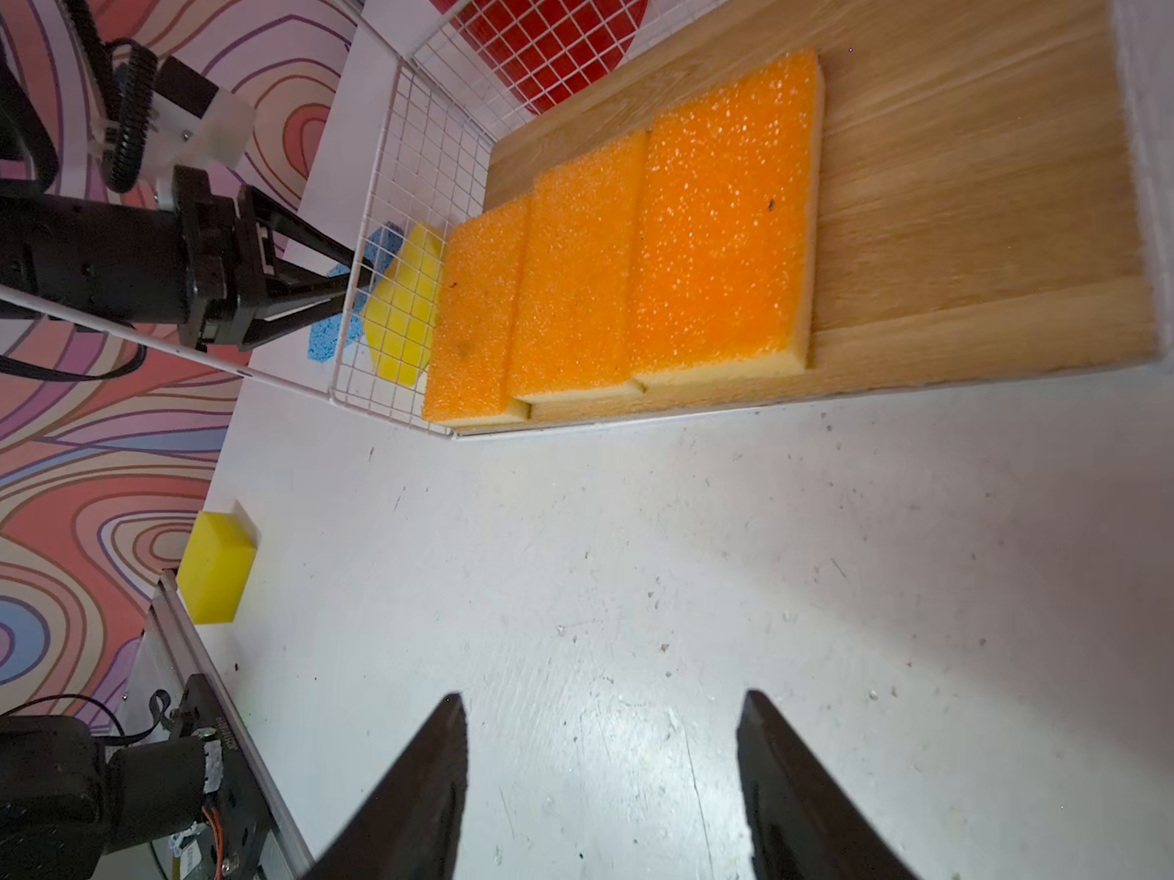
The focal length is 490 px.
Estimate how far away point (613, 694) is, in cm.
21.2
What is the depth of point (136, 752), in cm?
36.7
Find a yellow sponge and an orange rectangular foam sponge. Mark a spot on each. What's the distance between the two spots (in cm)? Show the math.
Yellow sponge: at (219, 557), depth ≈ 44.8 cm
Orange rectangular foam sponge: at (722, 298), depth ≈ 18.2 cm
Difference in the image plane ≈ 41.5 cm
Depth difference = 44.8 - 18.2 = 26.6 cm
Total distance = sqrt(difference in the image plane^2 + depth difference^2) = sqrt(41.5^2 + 26.6^2) = 49.3 cm
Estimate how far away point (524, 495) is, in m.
0.27
